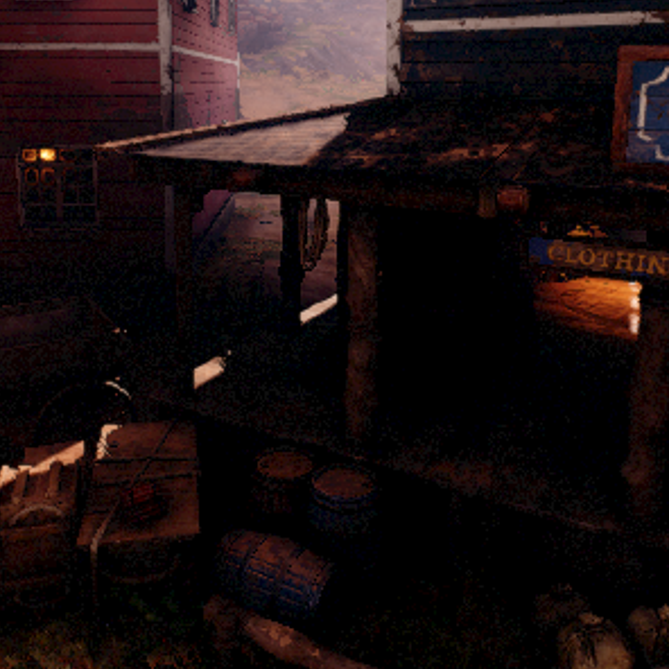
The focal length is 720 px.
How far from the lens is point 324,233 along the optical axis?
21.9ft

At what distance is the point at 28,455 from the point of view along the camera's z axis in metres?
7.62

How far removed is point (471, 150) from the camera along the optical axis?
5930 mm

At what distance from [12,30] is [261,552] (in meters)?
9.79

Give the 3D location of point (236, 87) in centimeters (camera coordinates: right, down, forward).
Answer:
(-325, -817, 2243)

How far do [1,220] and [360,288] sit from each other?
8.66m

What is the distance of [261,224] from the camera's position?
73.3 feet

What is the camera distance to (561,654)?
19.0ft

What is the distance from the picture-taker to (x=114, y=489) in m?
6.78

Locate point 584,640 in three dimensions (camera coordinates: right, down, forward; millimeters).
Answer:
(1747, 2085, 5706)

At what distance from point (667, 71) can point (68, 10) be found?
32.9 feet

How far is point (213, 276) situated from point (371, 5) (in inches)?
1632

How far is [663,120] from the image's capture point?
194 inches

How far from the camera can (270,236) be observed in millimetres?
20824

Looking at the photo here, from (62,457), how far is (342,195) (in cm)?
402

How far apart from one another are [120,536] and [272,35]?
42.1m

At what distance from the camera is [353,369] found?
6.92 meters

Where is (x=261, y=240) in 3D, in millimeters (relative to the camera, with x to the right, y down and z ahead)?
(-2117, -2775, 20094)
